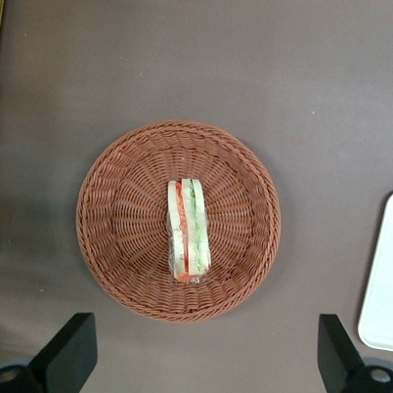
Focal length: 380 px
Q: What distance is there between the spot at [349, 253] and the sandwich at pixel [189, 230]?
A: 10.4 inches
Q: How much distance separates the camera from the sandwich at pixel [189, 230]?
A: 20.1 inches
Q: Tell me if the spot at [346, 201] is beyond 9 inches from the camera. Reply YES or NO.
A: YES
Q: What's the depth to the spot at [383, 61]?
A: 21.3 inches
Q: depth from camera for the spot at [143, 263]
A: 23.7 inches
